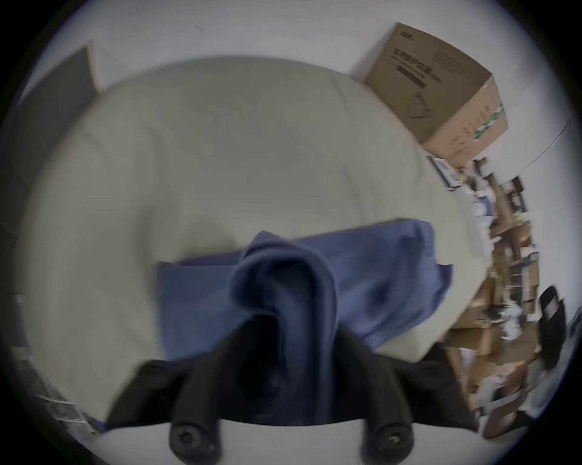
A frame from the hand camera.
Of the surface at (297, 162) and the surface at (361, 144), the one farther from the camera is the surface at (361, 144).
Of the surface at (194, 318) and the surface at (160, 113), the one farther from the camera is the surface at (160, 113).
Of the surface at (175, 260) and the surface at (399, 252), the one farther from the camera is the surface at (399, 252).
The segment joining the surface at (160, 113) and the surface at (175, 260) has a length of 13.2 inches.
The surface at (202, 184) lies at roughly 8.2 inches from the camera.
